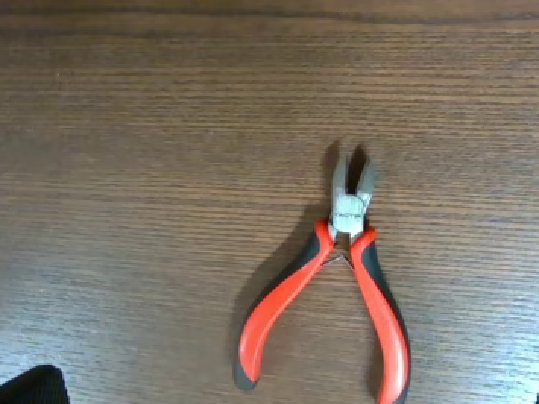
Q1. remaining fingertip advance to the TACTIX pliers?
A1. 10.1cm

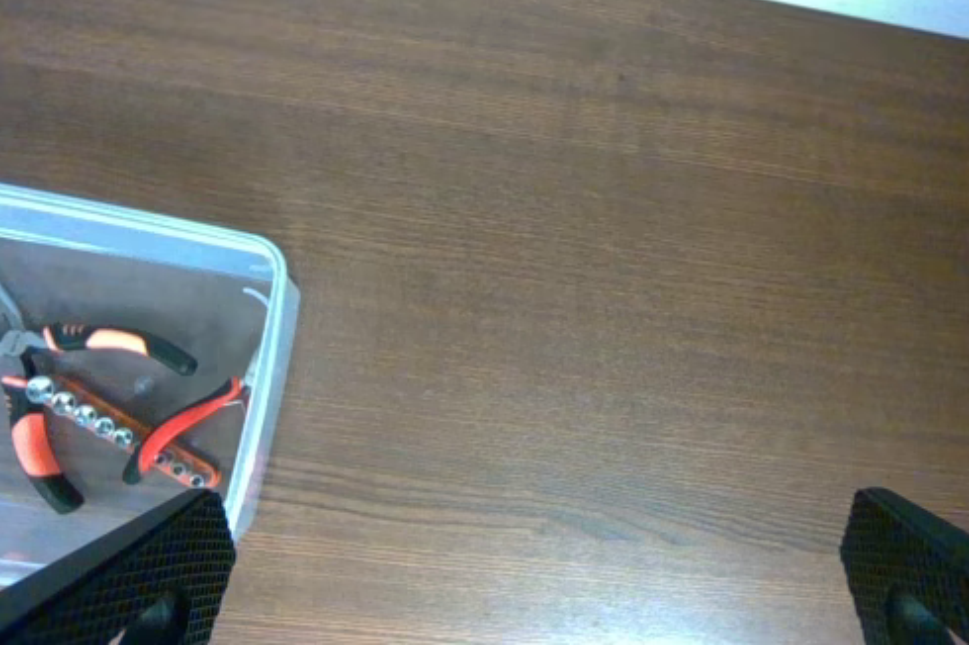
Q2. remaining fingertip advance to the container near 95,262?
A2. 31.1cm

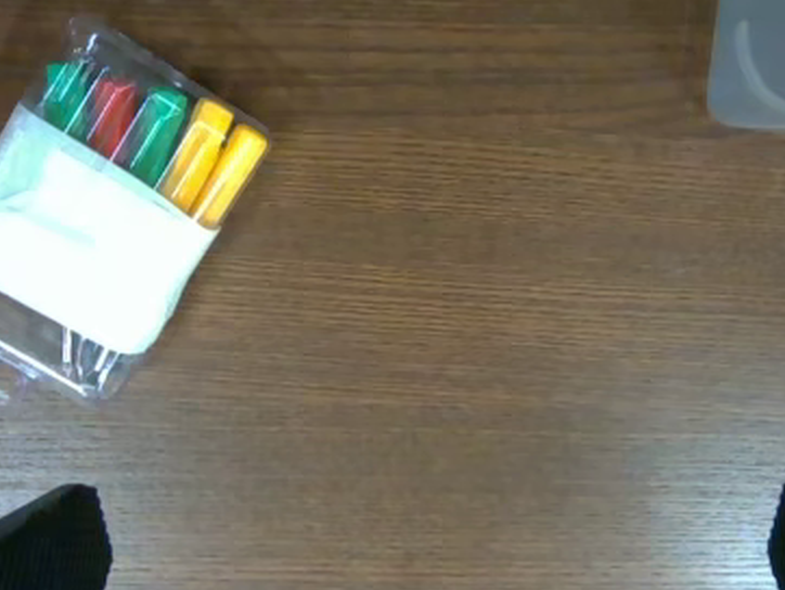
Q3. remaining fingertip advance to the container near 83,226?
A3. 12.8cm

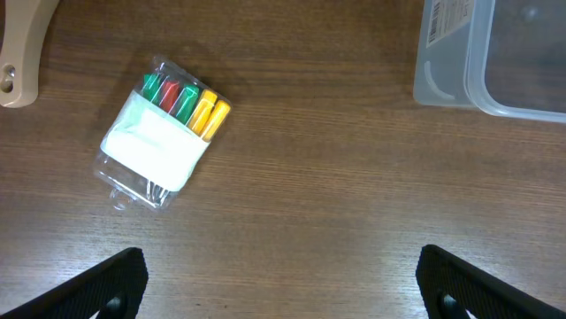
Q4. remaining fingertip advance to the wooden handle?
A4. 17.8cm

